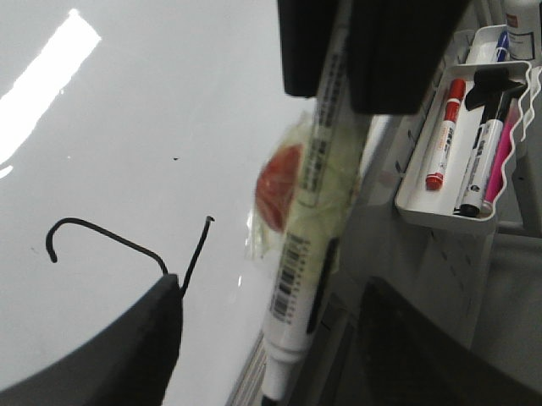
(1) What's the distance between the gripper's fingertips and the tray located at (423, 211)? Tell me briefly.
Solution: The Euclidean distance from the gripper fingertips to the tray located at (423, 211) is 11.7 inches.
